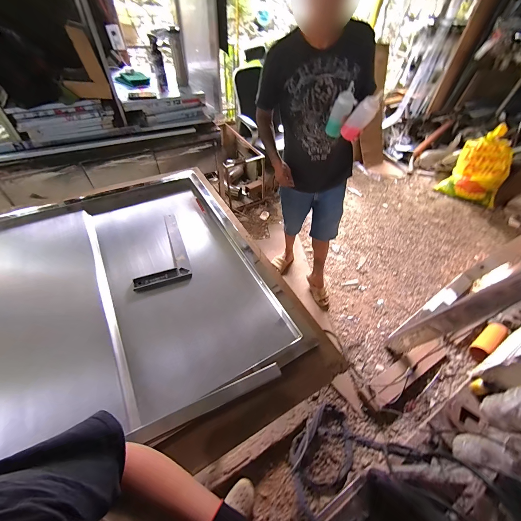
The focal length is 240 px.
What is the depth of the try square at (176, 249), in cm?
89.3
